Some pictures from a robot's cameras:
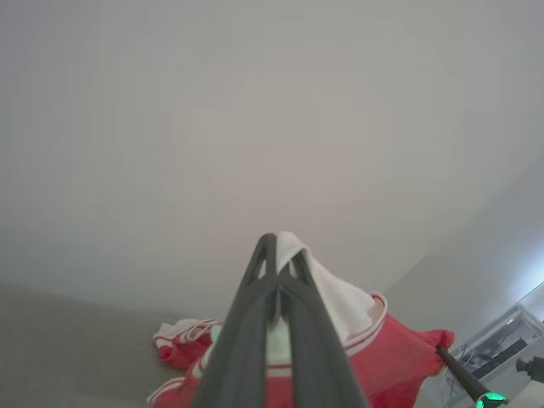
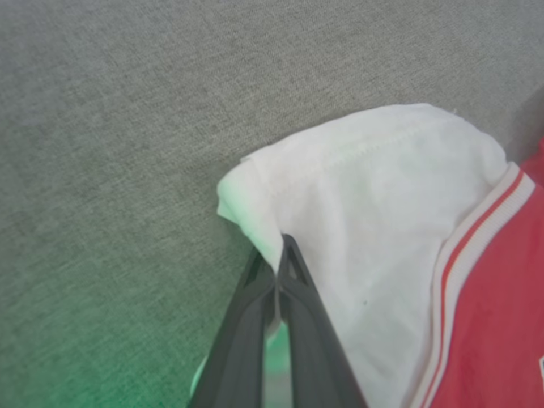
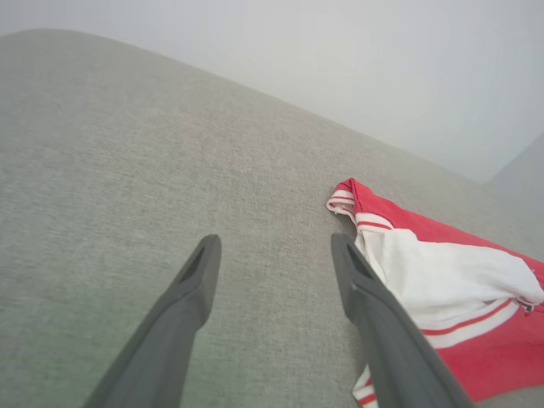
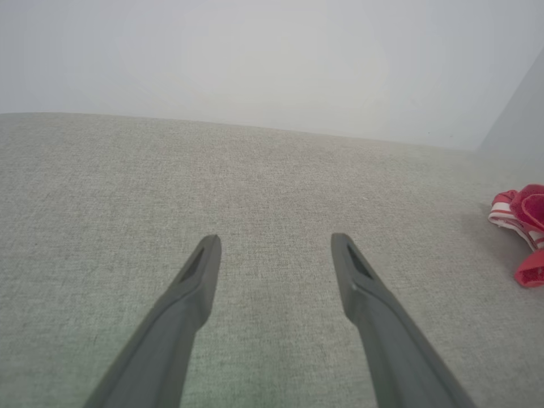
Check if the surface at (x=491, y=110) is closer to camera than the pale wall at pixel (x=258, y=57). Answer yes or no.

No

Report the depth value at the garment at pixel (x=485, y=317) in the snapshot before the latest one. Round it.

~0.19 m

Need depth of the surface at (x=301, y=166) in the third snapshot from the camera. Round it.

~0.28 m

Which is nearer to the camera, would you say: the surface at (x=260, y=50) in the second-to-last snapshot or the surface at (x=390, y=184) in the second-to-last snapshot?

The surface at (x=390, y=184) in the second-to-last snapshot

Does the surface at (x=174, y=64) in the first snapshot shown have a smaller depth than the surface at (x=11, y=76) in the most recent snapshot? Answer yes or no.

Yes

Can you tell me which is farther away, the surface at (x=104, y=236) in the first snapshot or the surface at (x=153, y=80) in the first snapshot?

The surface at (x=104, y=236) in the first snapshot

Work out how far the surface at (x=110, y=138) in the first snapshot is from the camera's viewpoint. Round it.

~0.33 m

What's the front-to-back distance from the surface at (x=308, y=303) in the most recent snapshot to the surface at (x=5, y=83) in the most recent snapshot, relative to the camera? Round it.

~0.29 m

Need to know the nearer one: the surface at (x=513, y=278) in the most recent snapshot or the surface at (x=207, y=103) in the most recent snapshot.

The surface at (x=513, y=278) in the most recent snapshot

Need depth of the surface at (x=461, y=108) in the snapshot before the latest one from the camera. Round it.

~0.60 m

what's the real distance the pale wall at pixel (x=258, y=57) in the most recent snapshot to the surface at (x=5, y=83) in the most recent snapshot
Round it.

~0.44 m

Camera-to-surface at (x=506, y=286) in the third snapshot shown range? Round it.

~0.20 m

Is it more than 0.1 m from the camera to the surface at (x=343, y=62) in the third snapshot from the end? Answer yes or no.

Yes

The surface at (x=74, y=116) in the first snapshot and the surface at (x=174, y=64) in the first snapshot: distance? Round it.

~0.13 m

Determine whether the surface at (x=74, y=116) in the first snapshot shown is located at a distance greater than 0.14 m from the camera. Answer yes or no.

Yes

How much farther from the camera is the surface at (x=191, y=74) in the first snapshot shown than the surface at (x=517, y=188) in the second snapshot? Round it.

0.16 m

